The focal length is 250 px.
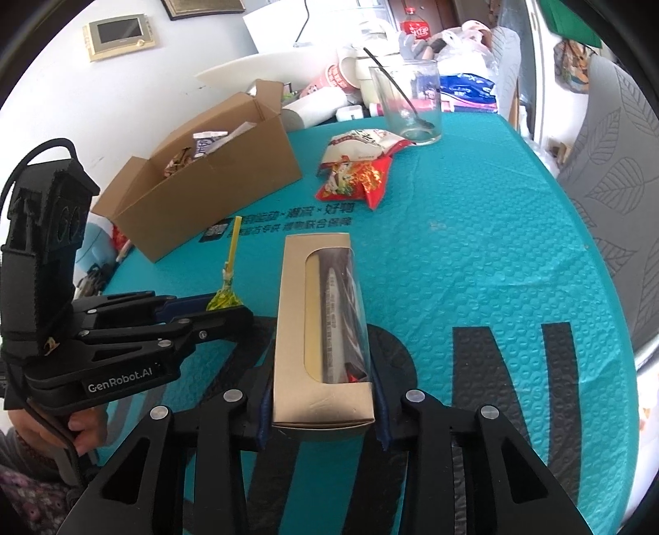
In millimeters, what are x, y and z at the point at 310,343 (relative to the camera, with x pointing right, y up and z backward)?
(-5, -24, -96)

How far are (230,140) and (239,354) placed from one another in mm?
204

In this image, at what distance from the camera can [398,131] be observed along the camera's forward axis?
26.7 cm

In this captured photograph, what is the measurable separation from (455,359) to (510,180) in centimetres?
19.5

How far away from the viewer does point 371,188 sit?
20.2cm

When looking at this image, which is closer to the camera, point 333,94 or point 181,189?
point 181,189

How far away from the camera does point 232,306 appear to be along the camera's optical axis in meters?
0.155

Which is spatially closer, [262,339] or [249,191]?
[262,339]

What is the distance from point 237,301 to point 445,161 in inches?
9.84

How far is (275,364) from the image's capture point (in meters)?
0.090

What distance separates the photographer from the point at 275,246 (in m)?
0.221

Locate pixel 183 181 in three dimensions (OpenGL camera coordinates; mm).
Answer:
(-151, 106, -226)

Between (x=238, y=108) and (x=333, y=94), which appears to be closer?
(x=238, y=108)

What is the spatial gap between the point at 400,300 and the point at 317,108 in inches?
16.55

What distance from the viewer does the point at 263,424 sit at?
0.070m

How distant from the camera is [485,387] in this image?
10.6cm

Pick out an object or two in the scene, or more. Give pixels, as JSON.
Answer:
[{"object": "gold window box", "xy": [321, 324]}]

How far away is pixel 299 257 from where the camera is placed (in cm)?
12.6
